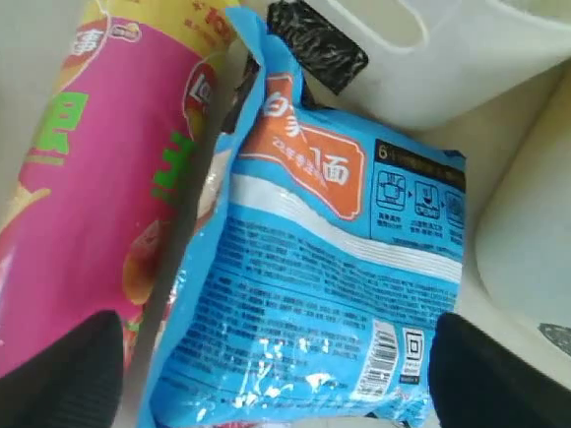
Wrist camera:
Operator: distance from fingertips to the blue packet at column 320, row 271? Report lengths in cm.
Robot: 5.5
